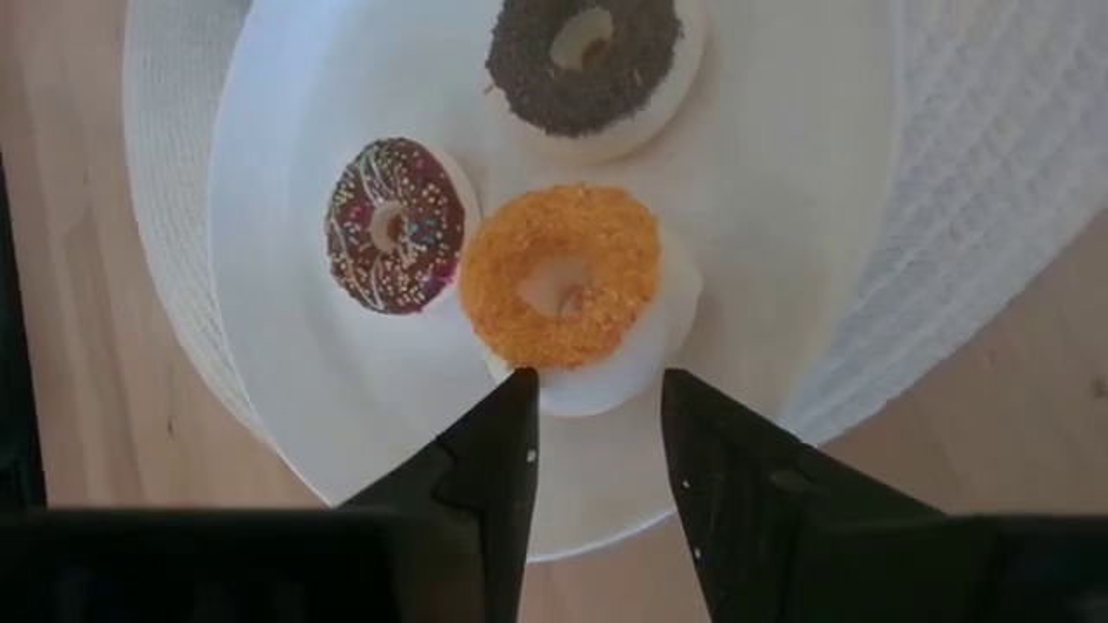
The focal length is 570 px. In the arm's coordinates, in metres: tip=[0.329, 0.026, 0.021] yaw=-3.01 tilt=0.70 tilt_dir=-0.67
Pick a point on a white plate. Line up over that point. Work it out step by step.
White plate: at (779, 225)
Going straight down, the gripper lands at: (623, 400)
Gap right in the image ≈ 0.031 m
Gap up in the image ≈ 0.034 m
Image right, in the arm's axes = (cos(yaw), sin(yaw)) = (cos(-3.01), sin(-3.01)) = (-0.991, -0.131)
Image up, in the arm's axes = (-sin(yaw), cos(yaw)) = (0.131, -0.991)
Move = gap right * image right + gap up * image up = 0.031 * (-0.991, -0.131) + 0.034 * (0.131, -0.991) = (-0.026, -0.038) m
Goal = tip + move = (0.329, 0.026) + (-0.026, -0.038) = (0.303, -0.012) m
Length of the move = sqrt((-0.026)^2 + (-0.038)^2) = 0.046 m
Lined up to begin with (within 0.02 m)? 0.046 >= 0.02, so no
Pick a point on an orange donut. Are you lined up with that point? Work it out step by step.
Orange donut: at (561, 276)
Going straight down, the gripper lands at: (623, 400)
Gap right in the image ≈ -0.011 m
Gap up in the image ≈ 0.026 m
Image right, in the arm's axes = (cos(yaw), sin(yaw)) = (cos(-3.01), sin(-3.01)) = (-0.991, -0.131)
Image up, in the arm's axes = (-sin(yaw), cos(yaw)) = (0.131, -0.991)
Move = gap right * image right + gap up * image up = -0.011 * (-0.991, -0.131) + 0.026 * (0.131, -0.991) = (0.014, -0.024) m
Goal = tip + move = (0.329, 0.026) + (0.014, -0.024) = (0.343, 0.002) m
Length of the move = sqrt(0.014^2 + (-0.024)^2) = 0.028 m
Lined up (within 0.02 m)? 0.028 >= 0.02, so no
